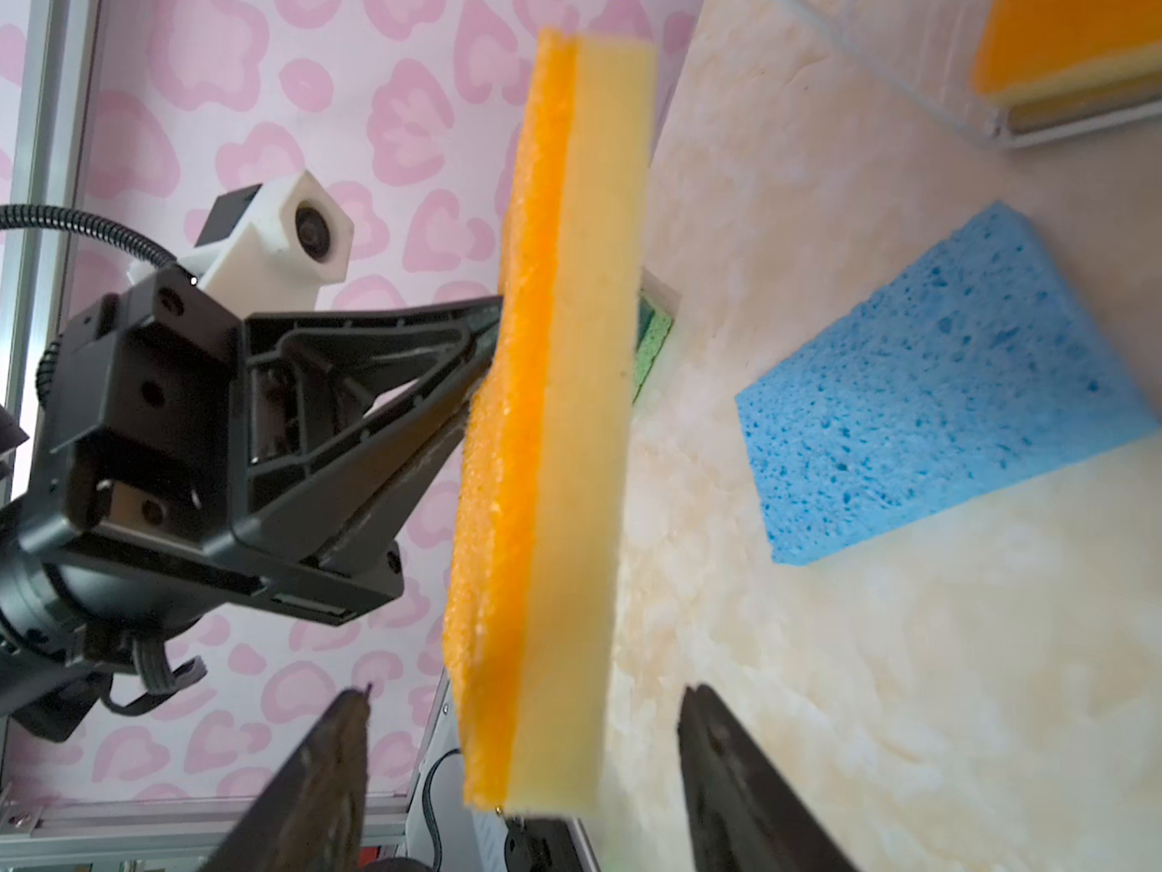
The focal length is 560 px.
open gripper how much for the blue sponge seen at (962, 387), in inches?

2.9 inches

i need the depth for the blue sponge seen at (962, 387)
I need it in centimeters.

17.8 centimeters

